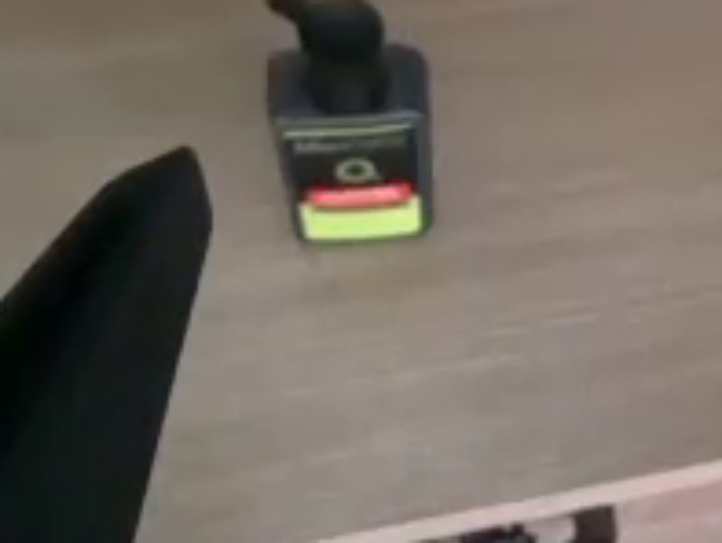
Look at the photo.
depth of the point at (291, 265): 56.5 centimeters
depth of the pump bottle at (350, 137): 48.1 centimeters
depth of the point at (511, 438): 52.2 centimeters
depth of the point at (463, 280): 55.7 centimeters
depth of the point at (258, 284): 56.2 centimeters
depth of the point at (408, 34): 61.9 centimeters
